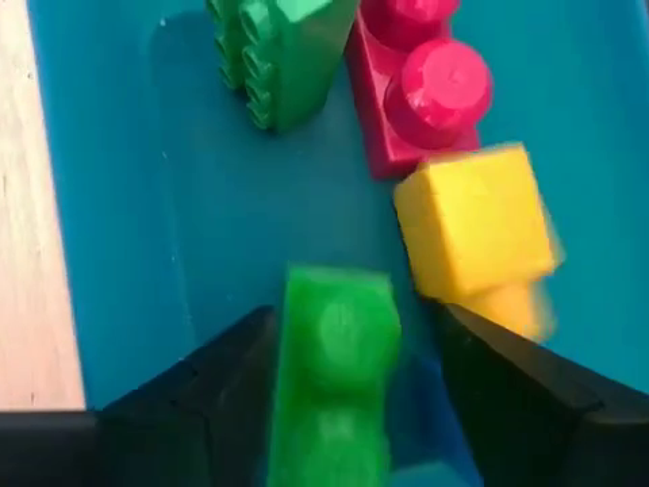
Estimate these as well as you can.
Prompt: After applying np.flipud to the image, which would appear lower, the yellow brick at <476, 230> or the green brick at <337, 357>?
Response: The yellow brick.

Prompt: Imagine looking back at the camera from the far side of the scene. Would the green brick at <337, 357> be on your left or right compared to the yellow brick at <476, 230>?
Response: Right.

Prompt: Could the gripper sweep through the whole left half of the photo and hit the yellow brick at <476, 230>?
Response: No.

